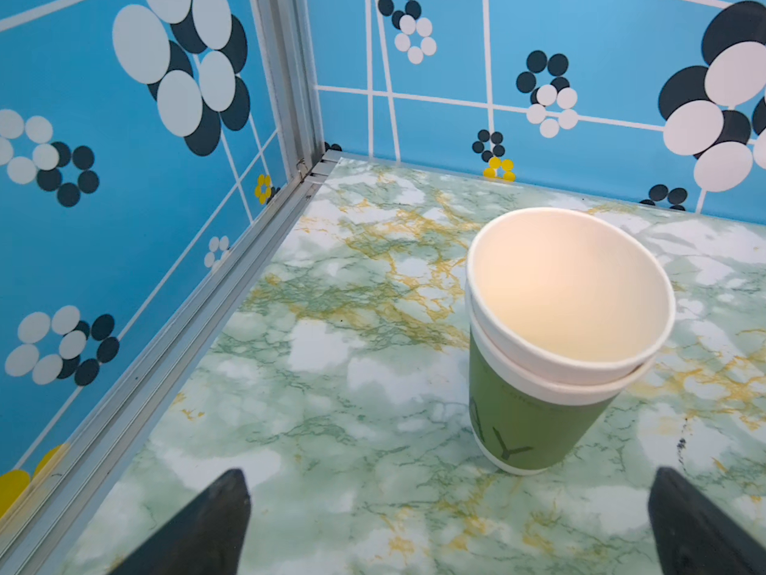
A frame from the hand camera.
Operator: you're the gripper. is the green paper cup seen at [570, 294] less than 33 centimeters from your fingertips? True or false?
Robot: True
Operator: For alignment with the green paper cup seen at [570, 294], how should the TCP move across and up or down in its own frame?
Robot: 6.9 centimeters right, 2.7 centimeters down
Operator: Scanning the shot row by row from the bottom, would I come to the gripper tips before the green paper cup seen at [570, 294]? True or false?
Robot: True
